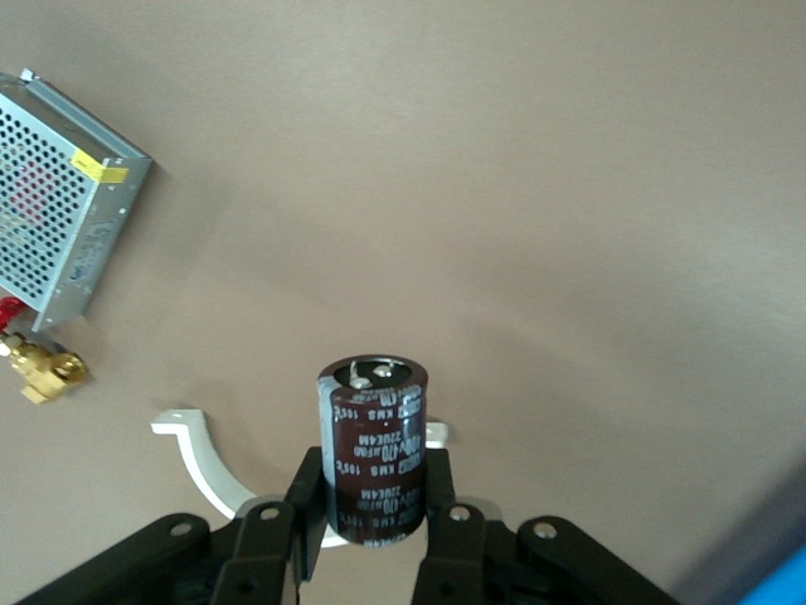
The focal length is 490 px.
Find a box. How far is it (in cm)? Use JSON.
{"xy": [57, 203], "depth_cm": 28.4}
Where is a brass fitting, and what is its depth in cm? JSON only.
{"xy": [44, 371], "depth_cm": 33.6}
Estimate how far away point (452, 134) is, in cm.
27.3
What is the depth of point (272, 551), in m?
0.10
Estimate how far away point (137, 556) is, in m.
0.10
